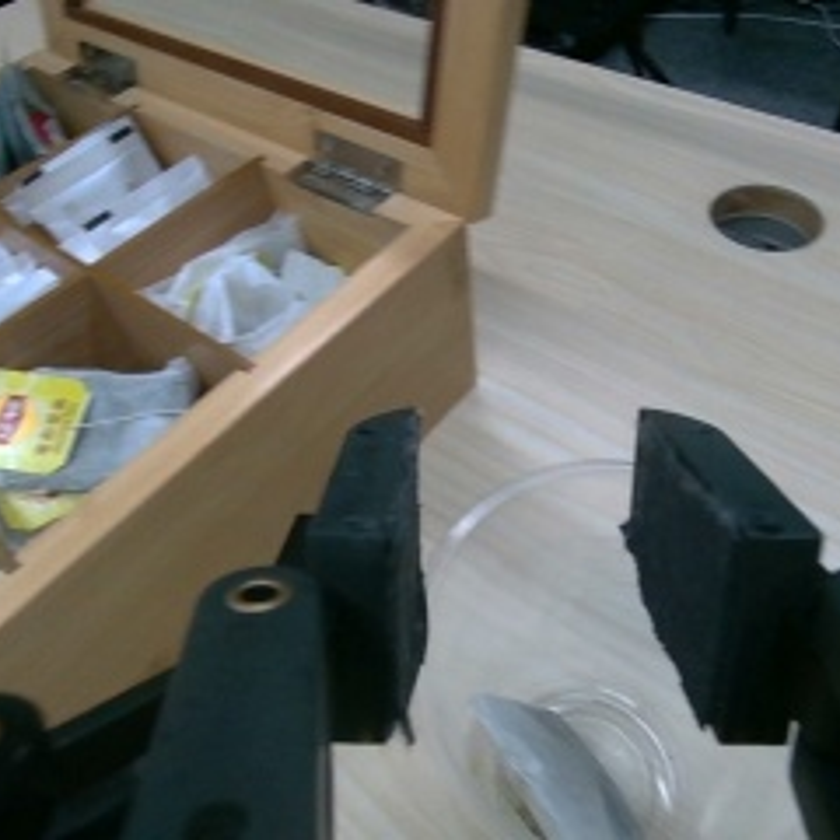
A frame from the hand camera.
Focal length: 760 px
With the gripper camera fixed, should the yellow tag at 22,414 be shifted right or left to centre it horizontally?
Right.

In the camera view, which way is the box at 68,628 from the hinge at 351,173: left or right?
Left.

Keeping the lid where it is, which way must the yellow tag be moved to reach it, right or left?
Right.

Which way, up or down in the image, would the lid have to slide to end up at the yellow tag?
Down.

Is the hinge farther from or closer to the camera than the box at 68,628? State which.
Farther.

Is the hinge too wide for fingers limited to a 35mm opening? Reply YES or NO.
NO.

